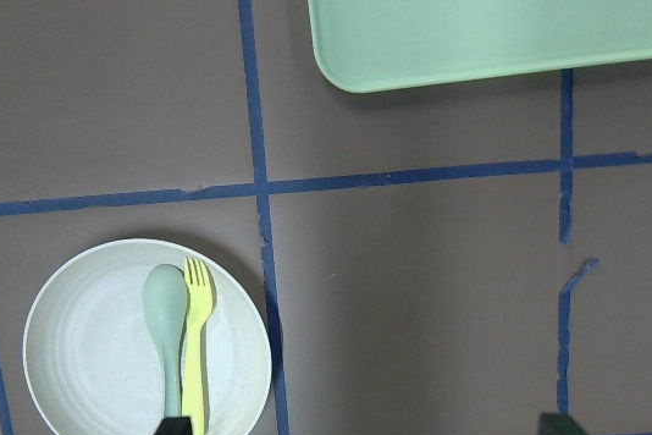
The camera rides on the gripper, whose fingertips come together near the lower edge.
The plate seen at (x=94, y=378) or the fork — which is the hand nearer to?
(A) the fork
(B) the plate
=> A
